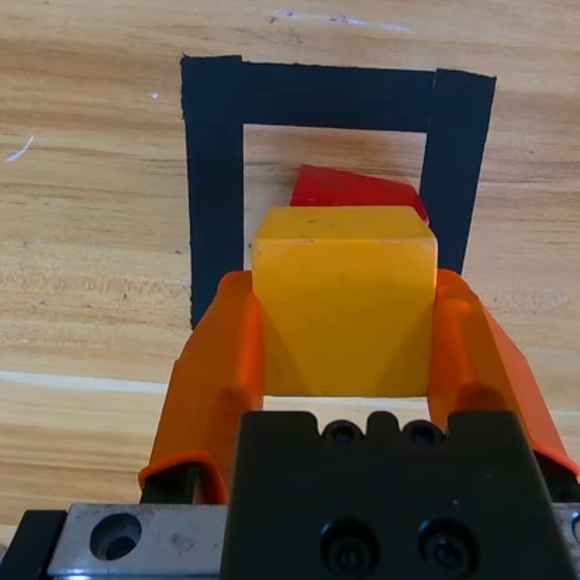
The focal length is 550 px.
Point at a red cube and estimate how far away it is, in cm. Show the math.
Location: (354, 186)
Opposite edges: (294, 184), (421, 202)
Size in pixels = √((421 − 294)² + (202 − 184)²) = 128 px
Physical size ≈ 4.2 cm
Distance = focal length × physical size / size in pixels = 550 × 4.2 / 128 = 18.0 cm
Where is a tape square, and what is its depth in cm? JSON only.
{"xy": [211, 192], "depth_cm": 19.7}
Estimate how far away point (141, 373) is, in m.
0.229
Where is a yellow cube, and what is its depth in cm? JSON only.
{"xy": [345, 300], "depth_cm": 12.1}
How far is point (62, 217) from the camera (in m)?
0.203
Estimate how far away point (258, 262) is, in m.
0.119
